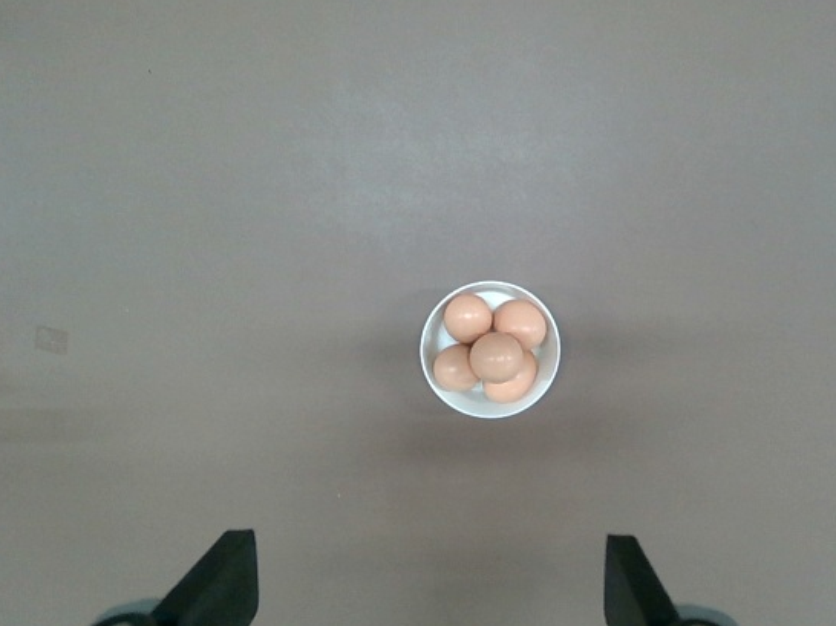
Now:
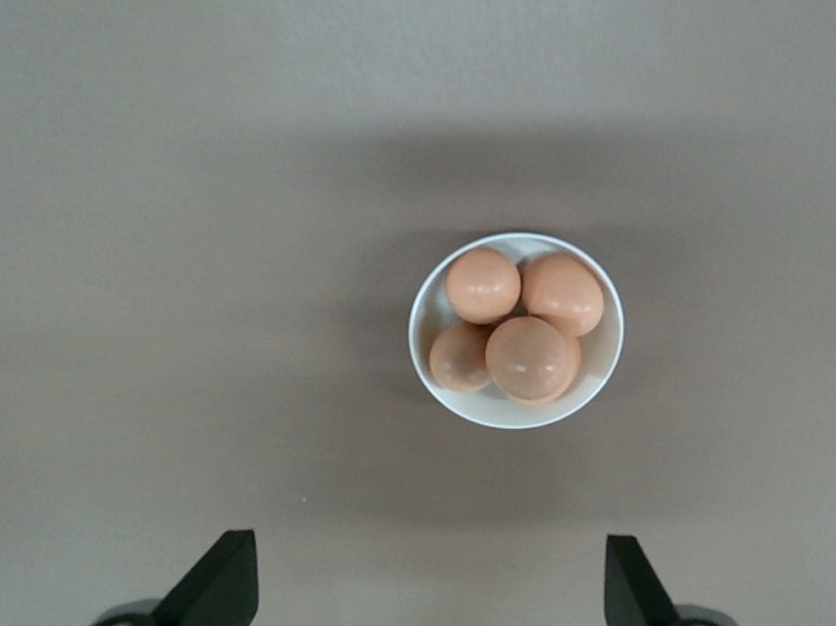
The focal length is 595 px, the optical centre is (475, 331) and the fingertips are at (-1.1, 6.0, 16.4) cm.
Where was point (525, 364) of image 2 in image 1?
[493, 356]
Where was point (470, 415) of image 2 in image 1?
[461, 408]
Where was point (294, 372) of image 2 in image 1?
[337, 393]
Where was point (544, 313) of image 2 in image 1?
[507, 331]
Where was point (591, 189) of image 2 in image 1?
[538, 260]
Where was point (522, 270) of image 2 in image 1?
[494, 311]
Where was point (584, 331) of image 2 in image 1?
[534, 344]
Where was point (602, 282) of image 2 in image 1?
[544, 313]
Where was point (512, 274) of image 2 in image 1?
[486, 309]
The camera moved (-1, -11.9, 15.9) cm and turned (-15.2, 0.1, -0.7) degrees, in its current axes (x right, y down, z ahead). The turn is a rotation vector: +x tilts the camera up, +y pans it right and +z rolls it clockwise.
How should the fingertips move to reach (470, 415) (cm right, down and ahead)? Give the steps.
Match in image 1: (461, 408)
Lens distortion: small
With the camera's turn undone = (461, 408) rotated by (15.2, -0.1, 0.7) degrees = (460, 249)
Shift in y = 249 - 415 = -166 px
Pixels from centre = 249 - 331 = -82 px
Depth = (focal length × move down - pixels from centre × move ahead) / shift = (595 × (-11.9) - (-82) × 15.9) / (-166) = (-7080.5 - (-1303.8)) / (-166) = -5776.7 / (-166) = 34.8 cm
Right of the camera = (x - centre x) × depth / focal length = (470 - 475) × 34.8 / 595 = -0.3 cm
Down from the camera = (y - centre y) × depth / focal length = (415 - 331) × 34.8 / 595 = 4.9 cm
From the fingertips = (right, down, depth) - fingertips = (-0.3, 4.9, 34.8) - (-1.1, 6.0, 16.4) = (0.8, -1.1, 18.4) cm
If I closed now, would that point be between the fingertips? no
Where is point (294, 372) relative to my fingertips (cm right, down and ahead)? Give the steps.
Match in image 1: (337, 393)
Lens distortion: small
With the camera's turn undone = (337, 393) rotated by (15.2, -0.1, 0.7) degrees = (335, 232)
Shift in y = 232 - 372 = -140 px
Pixels from centre = 232 - 331 = -99 px
Depth = (focal length × move down - pixels from centre × move ahead) / shift = (595 × (-11.9) - (-99) × 15.9) / (-140) = (-7080.5 - (-1574.1)) / (-140) = -5506.4 / (-140) = 39.3 cm
Right of the camera = (x - centre x) × depth / focal length = (294 - 475) × 39.3 / 595 = -12.0 cm
Down from the camera = (y - centre y) × depth / focal length = (372 - 331) × 39.3 / 595 = 2.7 cm
From the fingertips = (right, down, depth) - fingertips = (-12.0, 2.7, 39.3) - (-1.1, 6.0, 16.4) = (-10.9, -3.3, 22.9) cm
If I closed now, would that point be between the fingertips? no
